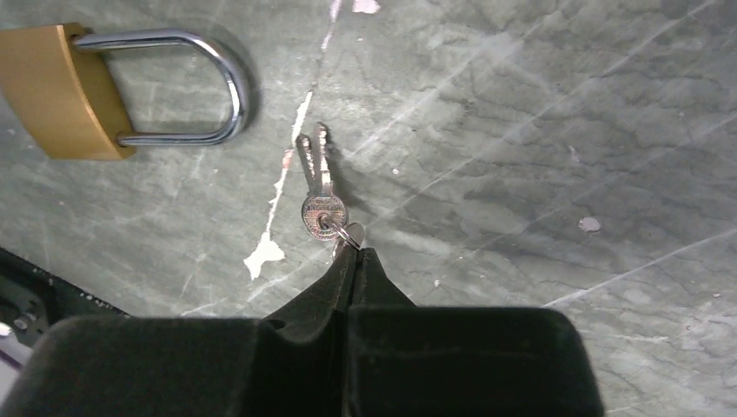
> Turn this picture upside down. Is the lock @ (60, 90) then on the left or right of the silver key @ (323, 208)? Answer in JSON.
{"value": "right"}
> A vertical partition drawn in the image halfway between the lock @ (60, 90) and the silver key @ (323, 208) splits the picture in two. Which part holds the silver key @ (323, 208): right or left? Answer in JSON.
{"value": "right"}
